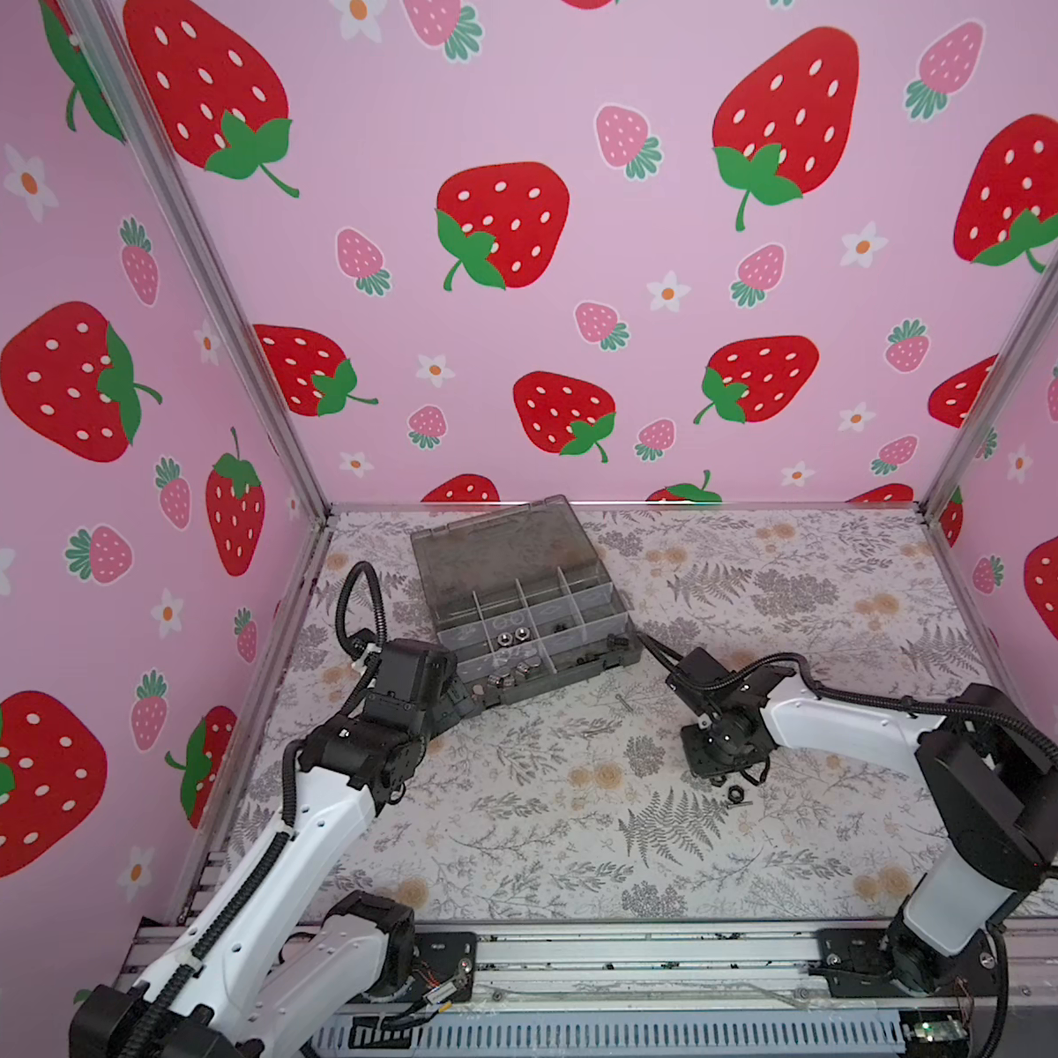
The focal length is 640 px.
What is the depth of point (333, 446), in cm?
115.0
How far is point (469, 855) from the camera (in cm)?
83.8
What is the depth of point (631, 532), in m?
1.20
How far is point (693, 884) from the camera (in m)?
0.82
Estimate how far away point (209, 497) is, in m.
0.93
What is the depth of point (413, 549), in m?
1.15
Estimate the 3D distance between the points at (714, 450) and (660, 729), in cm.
52.0
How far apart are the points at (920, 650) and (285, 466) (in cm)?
113.2
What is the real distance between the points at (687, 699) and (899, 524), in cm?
69.1
